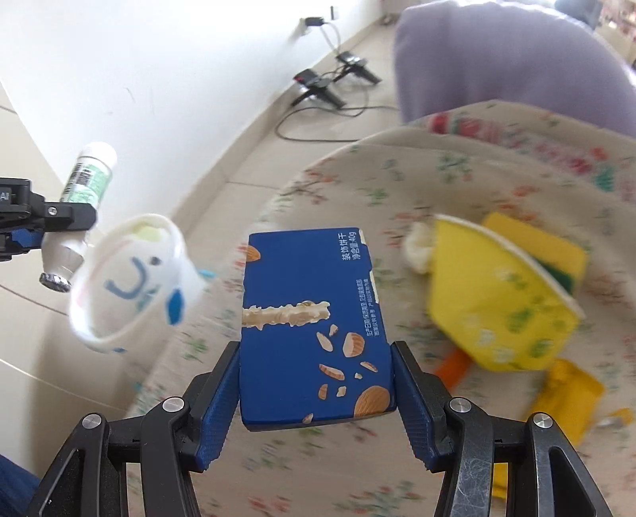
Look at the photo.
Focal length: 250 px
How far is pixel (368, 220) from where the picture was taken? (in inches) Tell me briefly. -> The image puts pixel (368, 220) at a depth of 8.3 inches.
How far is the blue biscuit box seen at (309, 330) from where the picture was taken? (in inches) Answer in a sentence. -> The image puts the blue biscuit box seen at (309, 330) at a depth of 4.3 inches.
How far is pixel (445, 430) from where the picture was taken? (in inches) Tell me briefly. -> The image puts pixel (445, 430) at a depth of 2.4 inches.
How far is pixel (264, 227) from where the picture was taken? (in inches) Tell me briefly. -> The image puts pixel (264, 227) at a depth of 8.2 inches.
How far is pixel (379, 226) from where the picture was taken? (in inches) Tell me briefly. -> The image puts pixel (379, 226) at a depth of 8.1 inches.
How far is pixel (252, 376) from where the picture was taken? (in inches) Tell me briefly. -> The image puts pixel (252, 376) at a depth of 3.8 inches.
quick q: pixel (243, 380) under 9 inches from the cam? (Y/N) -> Y.
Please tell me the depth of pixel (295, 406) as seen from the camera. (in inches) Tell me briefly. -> Pixel (295, 406) lies at roughly 3.6 inches from the camera.
